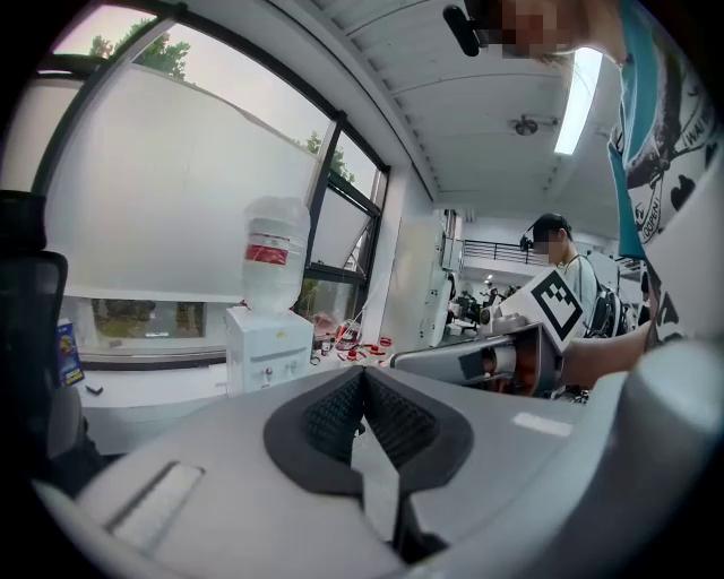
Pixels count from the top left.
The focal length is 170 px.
Which object lies further away from the lens, the spot at (x=484, y=147) or the spot at (x=231, y=169)?
Answer:
spot at (x=484, y=147)
In three-dimensional space, how far apart are the spot at (x=218, y=233) and the spot at (x=403, y=180) (cm)? A rough figure will do. Digits only.
Answer:
196
Out of the spot at (x=218, y=233) and the spot at (x=519, y=259), which is closer in?
Answer:
spot at (x=218, y=233)
What's the as-the-crow-flies distance from the spot at (x=225, y=270) to the spot at (x=231, y=169) (cm)? A rough figure will do. Digits only.
Answer:
62
camera to the spot at (x=309, y=258) longer than camera to the spot at (x=403, y=180)? Return a boolean.
Answer:
False
How far back from the lens is the spot at (x=225, y=270) (cm)? A rough figure will do. Digits only.
Answer:
86
